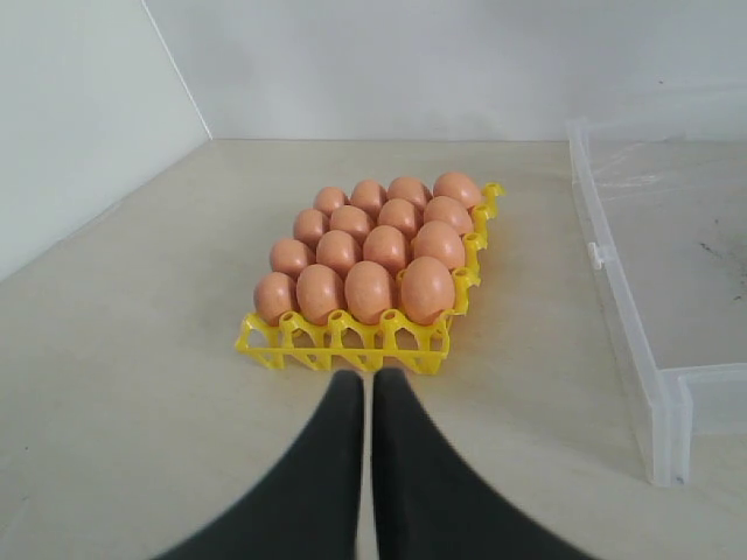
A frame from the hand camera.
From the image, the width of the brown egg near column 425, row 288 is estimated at 43 mm.
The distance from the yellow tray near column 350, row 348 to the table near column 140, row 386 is 230 mm.
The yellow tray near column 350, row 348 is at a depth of 463 mm.
